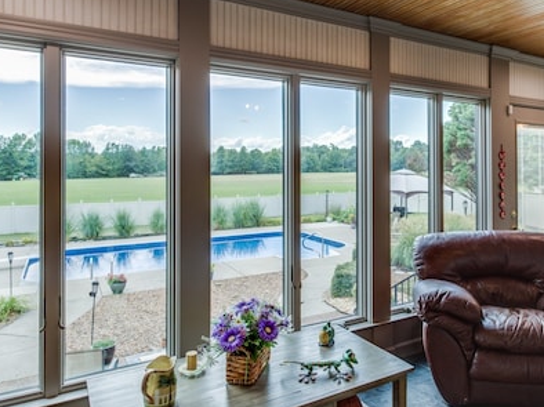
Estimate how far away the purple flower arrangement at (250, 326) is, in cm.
202.5
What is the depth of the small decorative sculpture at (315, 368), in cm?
212.7
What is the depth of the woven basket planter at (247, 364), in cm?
198.3
